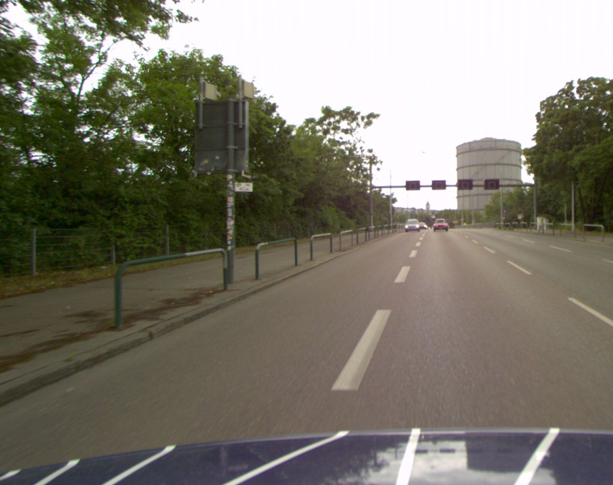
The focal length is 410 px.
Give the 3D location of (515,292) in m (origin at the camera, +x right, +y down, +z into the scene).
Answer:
(4.50, 1.10, 8.08)

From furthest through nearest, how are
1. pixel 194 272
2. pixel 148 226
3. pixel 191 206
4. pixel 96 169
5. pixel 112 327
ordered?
pixel 191 206, pixel 148 226, pixel 194 272, pixel 96 169, pixel 112 327

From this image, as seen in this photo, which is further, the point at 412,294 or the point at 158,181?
the point at 158,181

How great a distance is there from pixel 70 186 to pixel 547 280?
512 inches

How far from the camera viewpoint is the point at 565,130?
2555cm

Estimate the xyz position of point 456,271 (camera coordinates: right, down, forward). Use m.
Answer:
(4.55, 0.90, 11.75)

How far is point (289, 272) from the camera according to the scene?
13.3 meters

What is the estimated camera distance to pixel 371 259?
16478mm

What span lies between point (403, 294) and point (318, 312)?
1.99 m

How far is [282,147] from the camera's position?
72.3 ft

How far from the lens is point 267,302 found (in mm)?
9197

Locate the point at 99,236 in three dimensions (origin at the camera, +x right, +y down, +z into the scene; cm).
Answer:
(-567, -23, 1402)

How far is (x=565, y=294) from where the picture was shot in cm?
731

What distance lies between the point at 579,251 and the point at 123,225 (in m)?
17.4

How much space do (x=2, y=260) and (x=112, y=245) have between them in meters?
3.21

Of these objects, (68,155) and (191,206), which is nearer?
(68,155)

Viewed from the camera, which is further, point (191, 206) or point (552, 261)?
point (191, 206)

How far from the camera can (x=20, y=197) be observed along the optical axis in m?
11.5

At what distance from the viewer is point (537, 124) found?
3128cm

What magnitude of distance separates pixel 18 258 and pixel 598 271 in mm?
14749

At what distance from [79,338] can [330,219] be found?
2947 centimetres

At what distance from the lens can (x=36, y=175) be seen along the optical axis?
1361 centimetres

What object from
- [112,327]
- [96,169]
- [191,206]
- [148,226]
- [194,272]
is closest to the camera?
[112,327]
